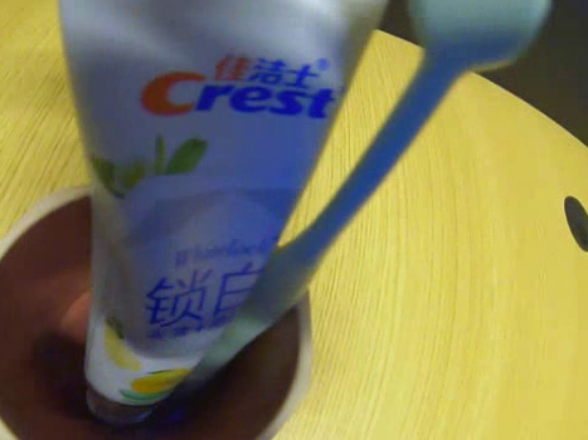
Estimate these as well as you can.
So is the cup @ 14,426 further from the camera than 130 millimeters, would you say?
No
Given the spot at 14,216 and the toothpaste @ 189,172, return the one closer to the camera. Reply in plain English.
The toothpaste @ 189,172 is closer to the camera.
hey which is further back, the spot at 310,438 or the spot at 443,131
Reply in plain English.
the spot at 443,131
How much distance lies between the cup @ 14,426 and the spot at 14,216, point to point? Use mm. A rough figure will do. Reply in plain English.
Best guess: 143 millimeters.
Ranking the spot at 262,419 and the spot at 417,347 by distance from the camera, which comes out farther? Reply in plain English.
The spot at 417,347 is further away.
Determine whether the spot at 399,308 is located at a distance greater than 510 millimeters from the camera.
No
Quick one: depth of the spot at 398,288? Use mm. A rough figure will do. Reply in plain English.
Maybe 214 millimeters.
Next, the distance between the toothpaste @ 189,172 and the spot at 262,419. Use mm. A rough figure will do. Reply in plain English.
Best guess: 64 millimeters.
